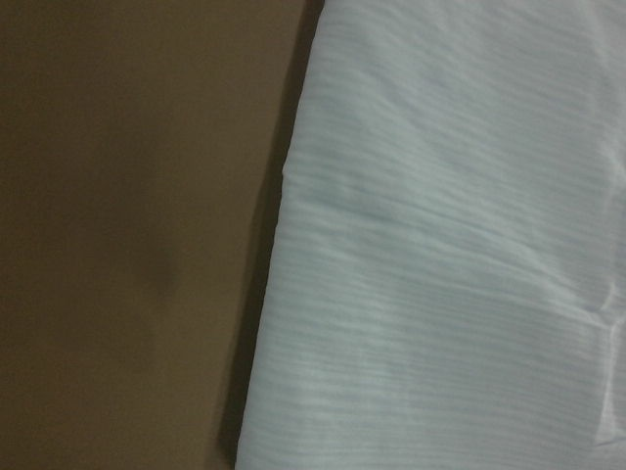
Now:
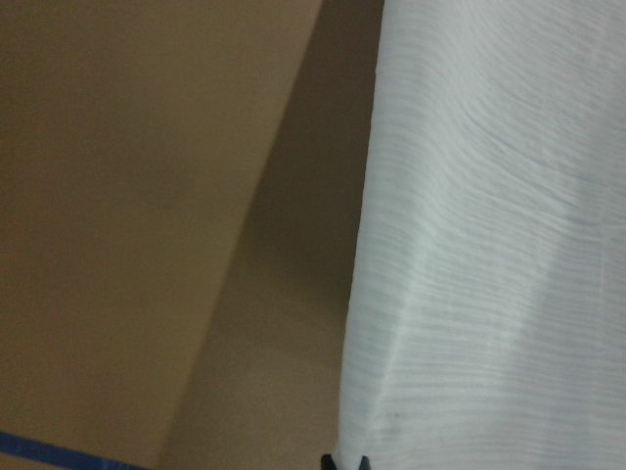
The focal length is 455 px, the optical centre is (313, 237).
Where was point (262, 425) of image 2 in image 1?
out of view
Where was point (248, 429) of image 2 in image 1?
out of view
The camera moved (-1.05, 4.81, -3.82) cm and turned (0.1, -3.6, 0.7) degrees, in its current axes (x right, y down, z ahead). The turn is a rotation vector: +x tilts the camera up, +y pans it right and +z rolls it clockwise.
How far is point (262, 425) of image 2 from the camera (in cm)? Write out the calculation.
In image 1: out of view, so can't triangulate
Depth ≈ 23.1 cm
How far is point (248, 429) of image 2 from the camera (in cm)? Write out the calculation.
In image 1: out of view, so can't triangulate
Depth ≈ 22.9 cm
